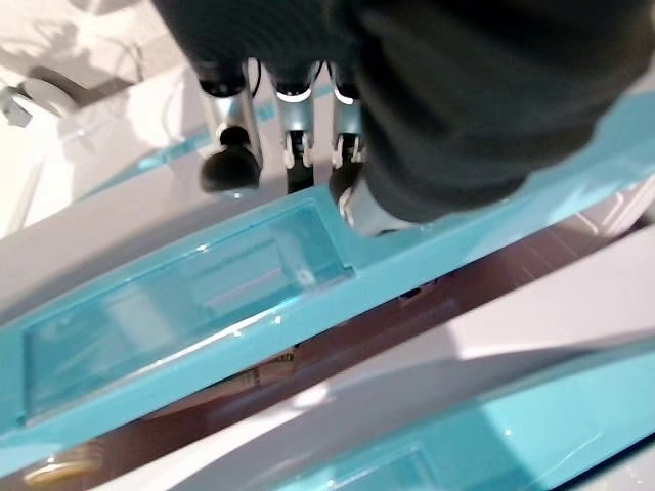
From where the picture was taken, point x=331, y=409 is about 10.8 cm away.
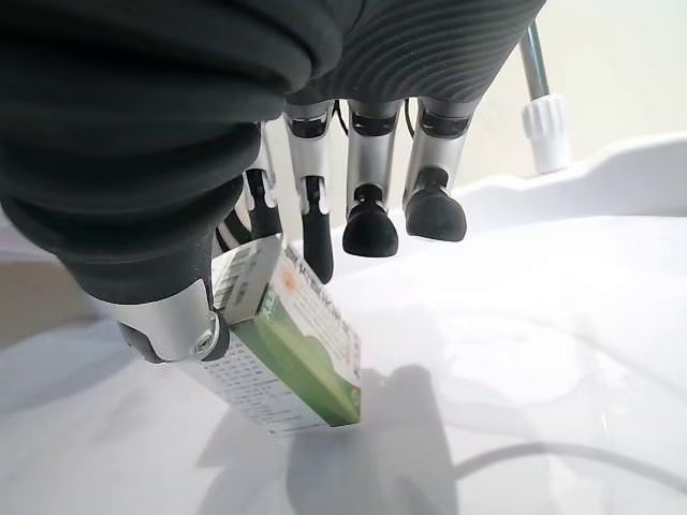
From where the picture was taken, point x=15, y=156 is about 3.7 cm away.
